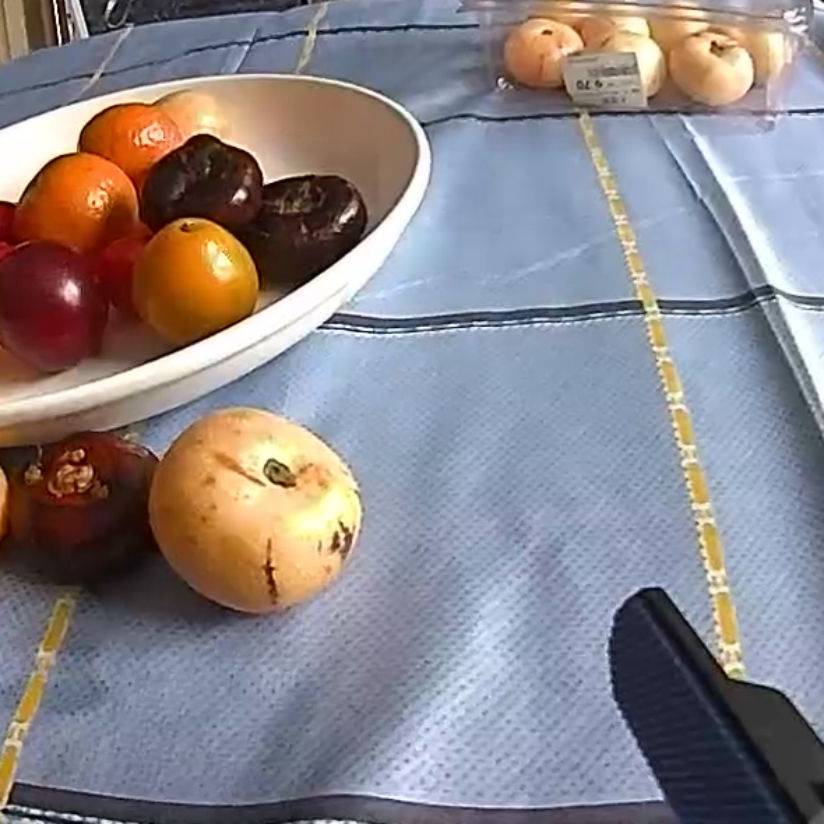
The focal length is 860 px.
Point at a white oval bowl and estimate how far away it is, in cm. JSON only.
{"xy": [296, 120], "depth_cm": 37.3}
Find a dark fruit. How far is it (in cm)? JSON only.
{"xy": [48, 303], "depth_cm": 25.4}
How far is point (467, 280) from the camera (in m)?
0.289
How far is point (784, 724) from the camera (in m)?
0.075
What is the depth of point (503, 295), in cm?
27.8
